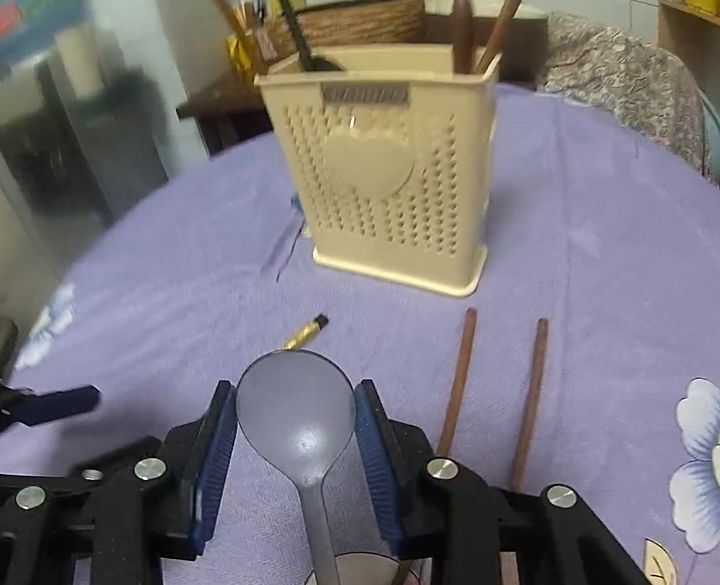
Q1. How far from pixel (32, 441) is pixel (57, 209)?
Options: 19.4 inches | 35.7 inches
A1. 35.7 inches

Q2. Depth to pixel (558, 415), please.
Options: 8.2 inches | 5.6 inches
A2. 8.2 inches

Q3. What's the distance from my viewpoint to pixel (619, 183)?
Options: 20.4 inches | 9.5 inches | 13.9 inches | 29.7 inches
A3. 13.9 inches

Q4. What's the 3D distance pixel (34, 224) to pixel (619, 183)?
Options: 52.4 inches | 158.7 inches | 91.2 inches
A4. 52.4 inches

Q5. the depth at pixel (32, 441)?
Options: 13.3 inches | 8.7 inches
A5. 8.7 inches

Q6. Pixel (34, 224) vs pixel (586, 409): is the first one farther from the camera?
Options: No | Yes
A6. Yes

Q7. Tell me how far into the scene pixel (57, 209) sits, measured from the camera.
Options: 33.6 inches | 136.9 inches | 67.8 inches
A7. 33.6 inches

